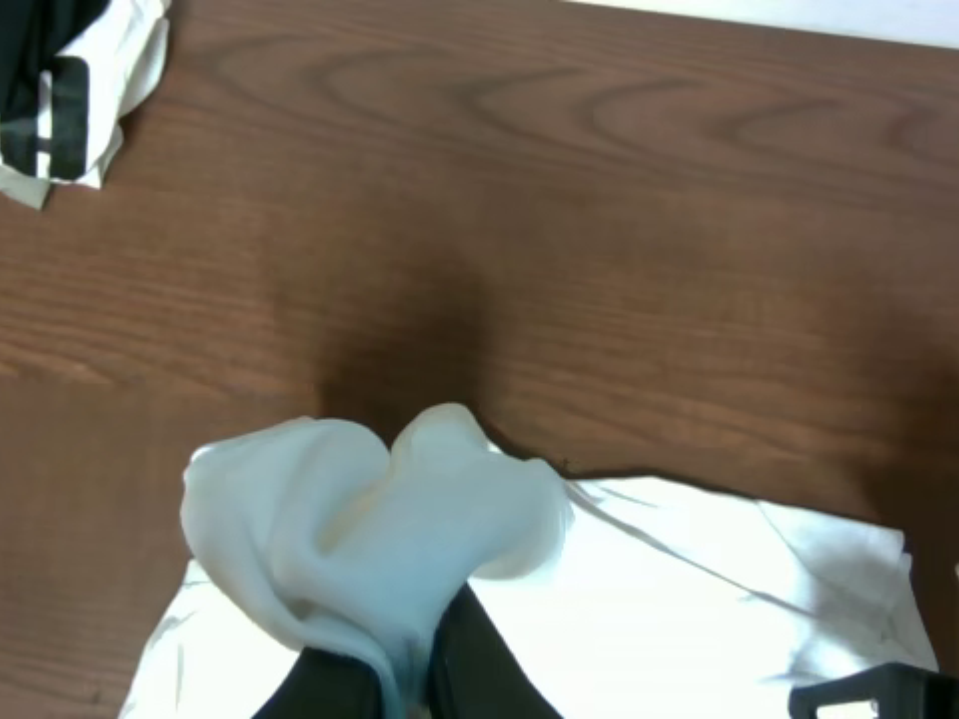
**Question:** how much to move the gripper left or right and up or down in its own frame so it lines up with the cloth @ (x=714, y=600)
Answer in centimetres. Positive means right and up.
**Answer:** (+18, -22)

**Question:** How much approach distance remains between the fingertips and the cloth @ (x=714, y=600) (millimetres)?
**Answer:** 205

